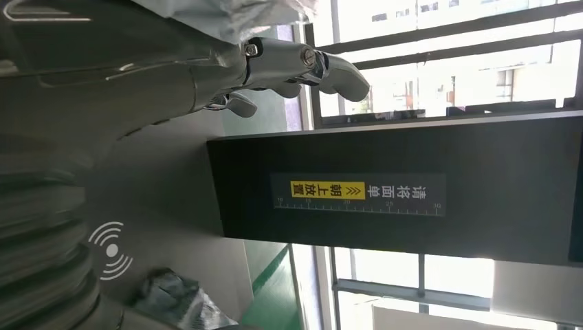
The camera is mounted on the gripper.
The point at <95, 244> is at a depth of 0.231 m.
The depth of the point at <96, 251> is 0.231 m.
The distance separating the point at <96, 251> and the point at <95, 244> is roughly 0.006 m.
